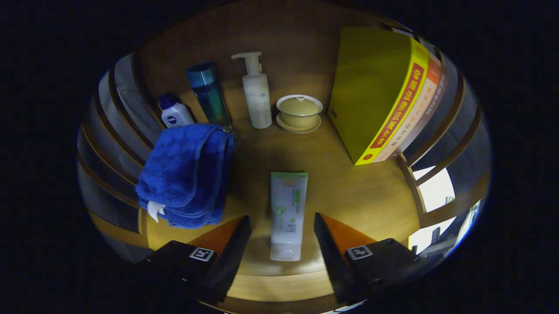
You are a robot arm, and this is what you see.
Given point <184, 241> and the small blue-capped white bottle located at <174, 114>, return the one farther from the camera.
small blue-capped white bottle located at <174, 114>
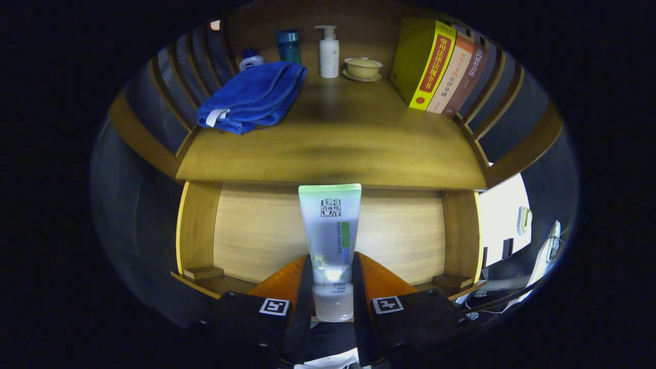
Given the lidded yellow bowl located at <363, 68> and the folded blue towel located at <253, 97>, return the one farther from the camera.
lidded yellow bowl
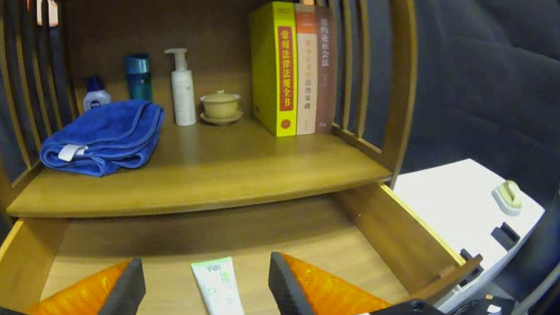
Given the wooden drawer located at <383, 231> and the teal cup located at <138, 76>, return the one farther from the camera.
teal cup
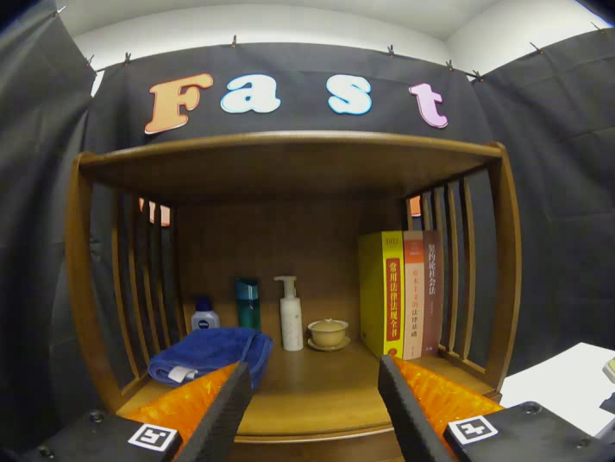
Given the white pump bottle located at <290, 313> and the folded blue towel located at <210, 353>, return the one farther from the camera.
white pump bottle
